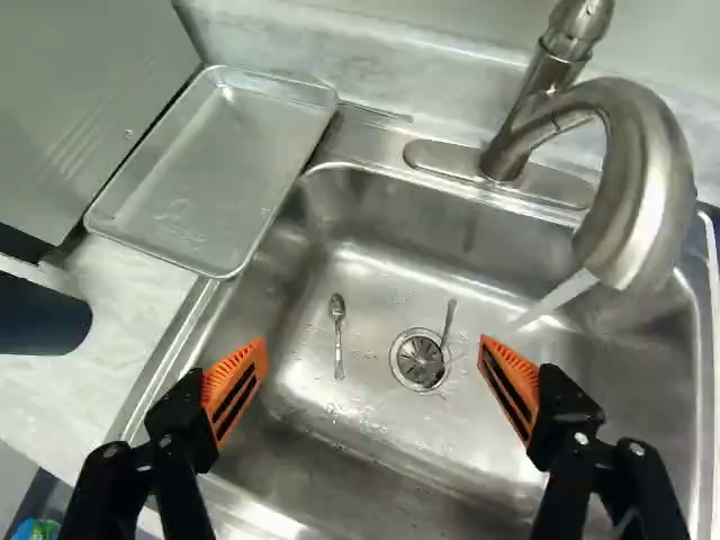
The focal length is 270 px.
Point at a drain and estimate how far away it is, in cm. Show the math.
Position in the image: (419, 360)
Edges: (405, 332), (432, 388)
Apparent size = √((432 - 405)² + (388 - 332)²) = 62 px
Physical size ≈ 11.0 cm
Depth = focal length · physical size / apparent size = 270 · 11.0 / 62 = 47.9 cm
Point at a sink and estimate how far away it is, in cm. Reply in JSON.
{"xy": [371, 271], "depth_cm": 54.4}
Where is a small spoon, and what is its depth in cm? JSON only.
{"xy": [339, 326], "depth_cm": 52.1}
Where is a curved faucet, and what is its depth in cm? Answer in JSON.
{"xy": [651, 169], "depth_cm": 13.2}
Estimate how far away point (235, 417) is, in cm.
14.4
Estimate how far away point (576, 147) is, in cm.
37.4
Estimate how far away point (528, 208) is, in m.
0.355
